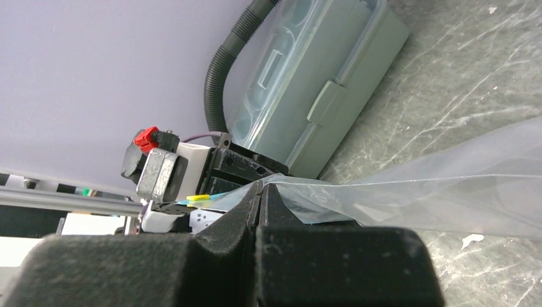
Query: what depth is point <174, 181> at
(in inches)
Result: About 9.4 inches.
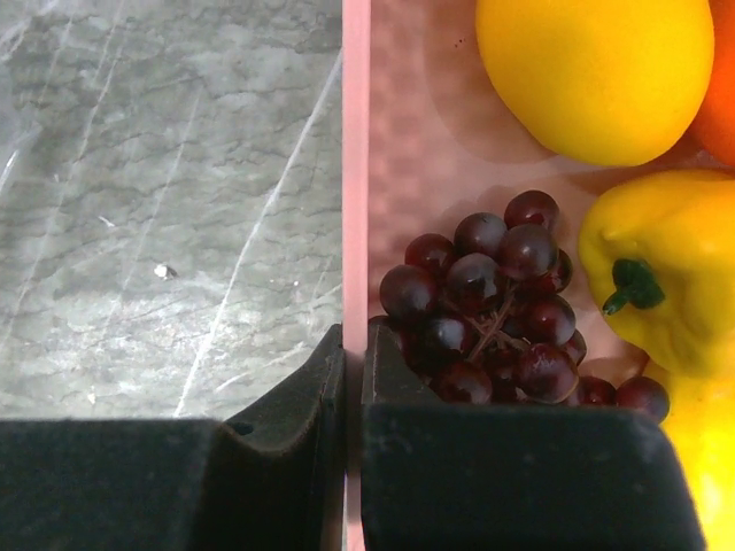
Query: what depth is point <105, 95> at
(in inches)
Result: About 7.6 inches.
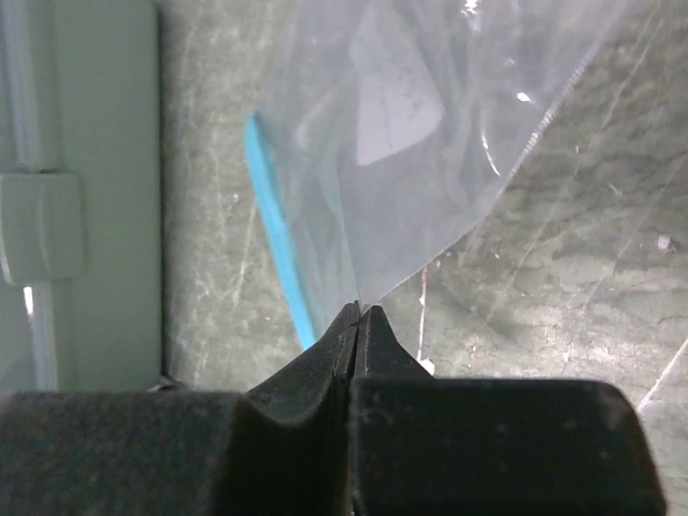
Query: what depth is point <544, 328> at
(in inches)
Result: About 8.6 inches.
